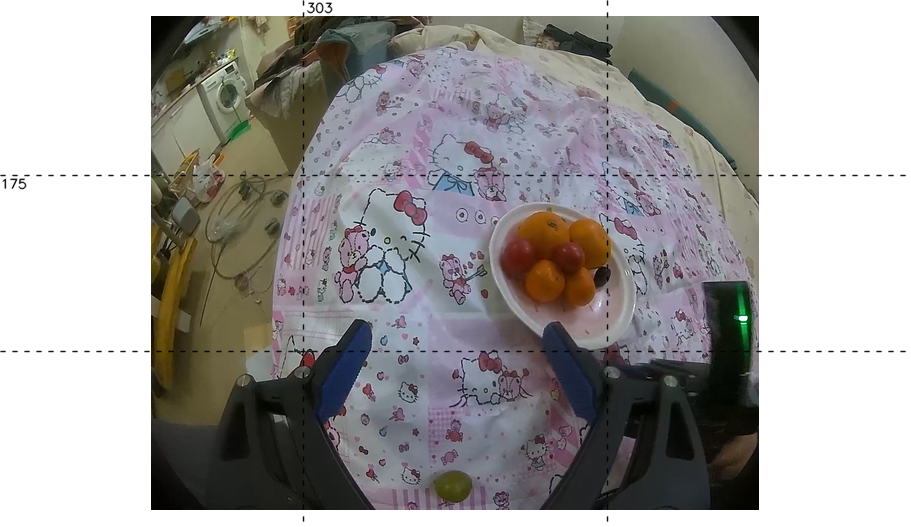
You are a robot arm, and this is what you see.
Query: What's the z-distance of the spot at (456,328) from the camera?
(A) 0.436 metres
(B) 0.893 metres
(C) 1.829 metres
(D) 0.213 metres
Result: D
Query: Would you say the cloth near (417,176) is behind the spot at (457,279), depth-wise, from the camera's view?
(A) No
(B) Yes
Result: B
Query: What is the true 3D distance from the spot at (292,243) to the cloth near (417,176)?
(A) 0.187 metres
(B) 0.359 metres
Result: A
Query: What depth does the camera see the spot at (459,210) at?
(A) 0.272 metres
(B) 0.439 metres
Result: A
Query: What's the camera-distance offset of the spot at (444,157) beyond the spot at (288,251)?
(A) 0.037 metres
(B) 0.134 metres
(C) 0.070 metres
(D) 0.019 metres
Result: C
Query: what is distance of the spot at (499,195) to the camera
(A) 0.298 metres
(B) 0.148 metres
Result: A
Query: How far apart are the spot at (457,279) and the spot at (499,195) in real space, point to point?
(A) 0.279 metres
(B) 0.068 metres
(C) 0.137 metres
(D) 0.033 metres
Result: C
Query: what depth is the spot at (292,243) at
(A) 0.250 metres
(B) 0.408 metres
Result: A
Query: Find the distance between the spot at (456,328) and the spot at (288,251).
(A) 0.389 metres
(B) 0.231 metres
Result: B
